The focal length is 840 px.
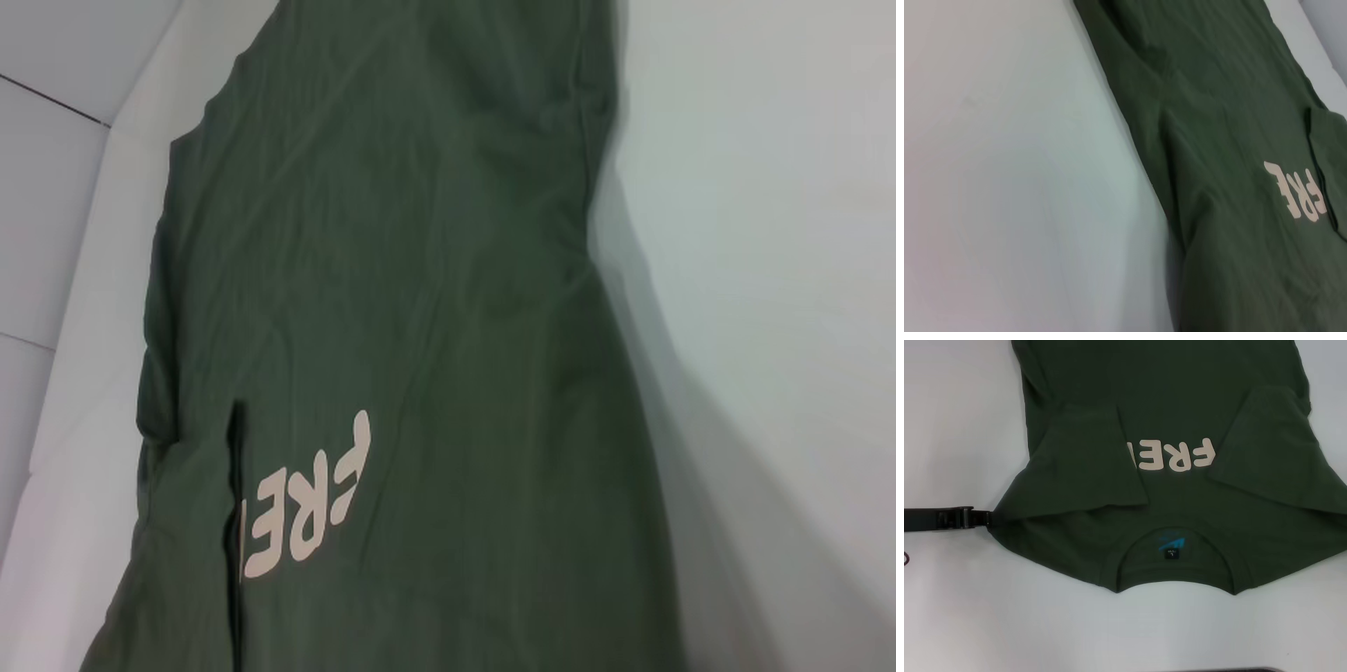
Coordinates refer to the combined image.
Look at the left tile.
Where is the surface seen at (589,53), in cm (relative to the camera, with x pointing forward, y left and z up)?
(34.3, -5.4, 11.5)

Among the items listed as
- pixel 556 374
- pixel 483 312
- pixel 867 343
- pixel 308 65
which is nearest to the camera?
pixel 867 343

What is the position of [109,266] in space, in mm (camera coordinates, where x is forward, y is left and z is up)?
(992, 404, 85)

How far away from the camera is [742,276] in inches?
9.75

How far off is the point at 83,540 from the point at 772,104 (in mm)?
646

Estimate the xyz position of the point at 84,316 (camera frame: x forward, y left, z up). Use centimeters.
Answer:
(100.8, 43.8, 2.9)

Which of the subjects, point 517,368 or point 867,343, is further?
point 517,368

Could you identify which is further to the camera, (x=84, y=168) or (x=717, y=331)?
(x=84, y=168)

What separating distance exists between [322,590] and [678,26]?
10.61 inches

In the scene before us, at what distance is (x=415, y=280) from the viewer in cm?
39.2

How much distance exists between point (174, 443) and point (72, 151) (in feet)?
2.678

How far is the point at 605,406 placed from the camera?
266 millimetres

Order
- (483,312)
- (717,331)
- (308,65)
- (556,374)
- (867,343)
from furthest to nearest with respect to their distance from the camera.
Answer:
(308,65) → (483,312) → (556,374) → (717,331) → (867,343)

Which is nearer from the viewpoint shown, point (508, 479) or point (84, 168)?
point (508, 479)

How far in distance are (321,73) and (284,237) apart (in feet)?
0.433

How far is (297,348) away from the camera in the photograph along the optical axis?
0.481m

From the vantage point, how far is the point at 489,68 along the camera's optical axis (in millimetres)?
402

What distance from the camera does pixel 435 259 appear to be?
15.05 inches

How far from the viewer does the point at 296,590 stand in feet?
1.285

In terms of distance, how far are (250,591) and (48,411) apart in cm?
69.3

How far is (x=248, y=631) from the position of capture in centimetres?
41.8

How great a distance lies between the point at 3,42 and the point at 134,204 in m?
0.384

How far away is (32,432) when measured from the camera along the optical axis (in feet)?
3.396
